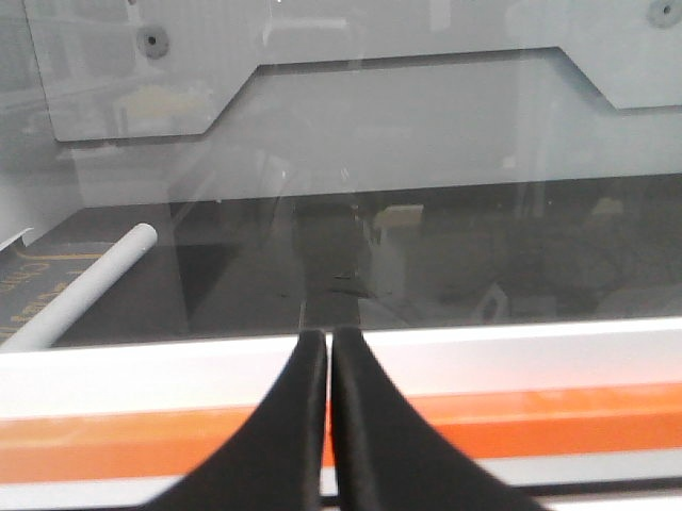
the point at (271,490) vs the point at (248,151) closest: The point at (271,490).
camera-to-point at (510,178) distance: 40.0 inches.
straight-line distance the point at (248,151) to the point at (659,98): 29.3 inches.
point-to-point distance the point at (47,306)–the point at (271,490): 22.4 inches.
